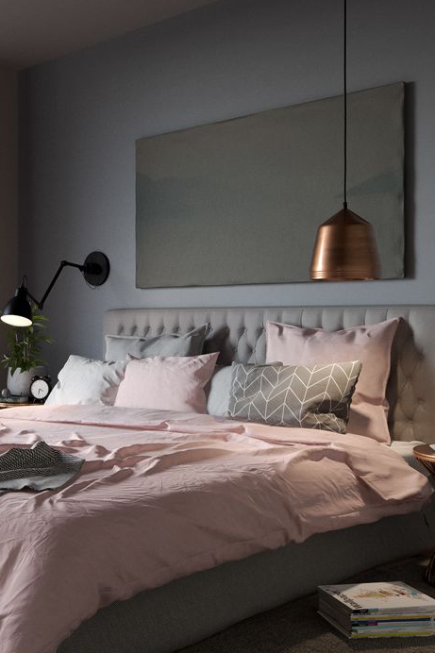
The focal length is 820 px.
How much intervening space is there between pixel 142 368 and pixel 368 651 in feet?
7.09

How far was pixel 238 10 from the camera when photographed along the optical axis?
15.4ft

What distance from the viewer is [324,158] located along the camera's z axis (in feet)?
14.0

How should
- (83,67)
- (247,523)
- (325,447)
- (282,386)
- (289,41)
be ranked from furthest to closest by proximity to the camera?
1. (83,67)
2. (289,41)
3. (282,386)
4. (325,447)
5. (247,523)

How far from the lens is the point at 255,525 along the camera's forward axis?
2584mm

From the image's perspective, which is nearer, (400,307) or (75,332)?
(400,307)

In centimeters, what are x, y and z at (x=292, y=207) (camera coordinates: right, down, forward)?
(40, -64, 440)

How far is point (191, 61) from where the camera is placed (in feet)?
16.2

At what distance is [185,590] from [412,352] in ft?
5.97

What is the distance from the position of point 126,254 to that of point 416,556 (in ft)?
9.09

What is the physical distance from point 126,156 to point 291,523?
3.27 meters

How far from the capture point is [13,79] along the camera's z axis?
6.07 meters

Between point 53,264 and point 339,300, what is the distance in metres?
2.42

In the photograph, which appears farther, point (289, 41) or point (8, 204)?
point (8, 204)

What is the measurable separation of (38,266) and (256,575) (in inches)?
148

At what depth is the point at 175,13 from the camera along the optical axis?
4989 mm

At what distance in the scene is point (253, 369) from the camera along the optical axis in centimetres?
383

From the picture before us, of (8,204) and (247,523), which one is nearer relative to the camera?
(247,523)

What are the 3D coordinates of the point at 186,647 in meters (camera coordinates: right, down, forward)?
(-0.09, 0.97, 2.47)

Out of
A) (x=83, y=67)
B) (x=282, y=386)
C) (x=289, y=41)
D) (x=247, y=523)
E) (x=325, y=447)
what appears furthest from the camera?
(x=83, y=67)

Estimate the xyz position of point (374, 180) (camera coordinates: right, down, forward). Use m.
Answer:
(0.77, -0.71, 4.05)

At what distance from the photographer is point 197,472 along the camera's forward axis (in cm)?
270

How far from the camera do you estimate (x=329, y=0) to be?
4.26 metres
